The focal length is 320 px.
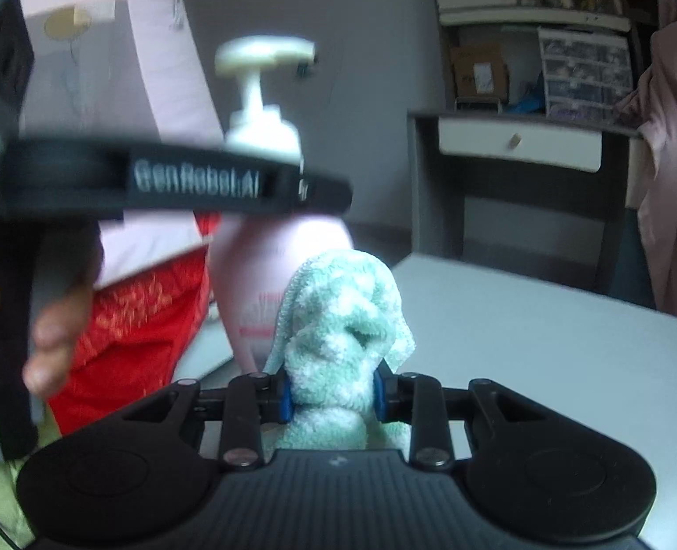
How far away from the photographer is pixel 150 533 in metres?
0.032

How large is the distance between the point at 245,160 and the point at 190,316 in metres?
0.644

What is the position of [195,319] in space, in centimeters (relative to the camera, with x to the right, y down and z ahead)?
(-30.9, 9.5, 65.7)

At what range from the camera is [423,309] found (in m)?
0.358

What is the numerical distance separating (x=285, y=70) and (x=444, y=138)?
1.642 meters

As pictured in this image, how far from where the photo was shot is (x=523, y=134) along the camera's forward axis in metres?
0.857

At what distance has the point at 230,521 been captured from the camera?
0.039 meters

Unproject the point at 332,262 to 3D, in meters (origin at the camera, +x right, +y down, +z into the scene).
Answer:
(-0.002, -0.005, 0.123)

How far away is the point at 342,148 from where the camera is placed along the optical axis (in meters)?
2.045

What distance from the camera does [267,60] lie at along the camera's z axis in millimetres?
125

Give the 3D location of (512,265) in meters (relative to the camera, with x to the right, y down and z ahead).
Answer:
(0.931, -0.054, 1.582)

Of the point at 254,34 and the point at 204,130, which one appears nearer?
the point at 204,130

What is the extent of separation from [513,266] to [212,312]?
1.510 m

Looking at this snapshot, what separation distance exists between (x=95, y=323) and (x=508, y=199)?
1712 millimetres

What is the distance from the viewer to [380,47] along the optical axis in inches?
61.95

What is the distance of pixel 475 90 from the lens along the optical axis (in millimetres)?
1232

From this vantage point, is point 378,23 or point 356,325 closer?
point 356,325

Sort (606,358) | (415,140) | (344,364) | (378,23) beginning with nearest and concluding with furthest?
(344,364) → (606,358) → (415,140) → (378,23)

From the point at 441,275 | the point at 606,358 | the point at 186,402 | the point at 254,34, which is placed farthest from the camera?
the point at 254,34

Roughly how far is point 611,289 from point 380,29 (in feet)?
5.829

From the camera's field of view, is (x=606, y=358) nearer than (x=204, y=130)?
Yes

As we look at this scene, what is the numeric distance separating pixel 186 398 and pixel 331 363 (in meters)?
0.047

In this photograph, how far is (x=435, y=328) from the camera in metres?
0.323
